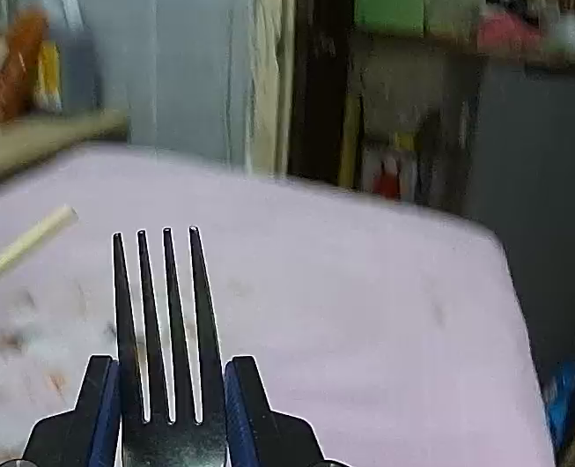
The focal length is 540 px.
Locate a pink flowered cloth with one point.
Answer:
[344,312]

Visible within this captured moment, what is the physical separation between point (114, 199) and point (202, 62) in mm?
399

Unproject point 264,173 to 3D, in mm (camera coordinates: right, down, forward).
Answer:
(-36, -96, 862)

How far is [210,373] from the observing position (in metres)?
0.121

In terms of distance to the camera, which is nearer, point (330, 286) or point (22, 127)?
point (330, 286)

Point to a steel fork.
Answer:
(171, 346)

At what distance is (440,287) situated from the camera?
1.294 ft

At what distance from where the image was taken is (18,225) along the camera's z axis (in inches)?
16.57

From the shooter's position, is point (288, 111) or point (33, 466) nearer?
point (33, 466)

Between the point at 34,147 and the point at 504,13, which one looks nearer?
the point at 34,147

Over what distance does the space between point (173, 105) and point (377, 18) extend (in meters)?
1.203

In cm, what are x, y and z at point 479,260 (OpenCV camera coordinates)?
(16.8, 2.3, 45.0)

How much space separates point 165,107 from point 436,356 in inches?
26.13

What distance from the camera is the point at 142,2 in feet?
2.574

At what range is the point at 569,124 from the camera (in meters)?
1.032

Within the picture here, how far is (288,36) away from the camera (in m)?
0.793

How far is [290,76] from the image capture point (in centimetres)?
82.4

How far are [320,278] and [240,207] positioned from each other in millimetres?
131

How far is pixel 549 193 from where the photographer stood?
109.1cm
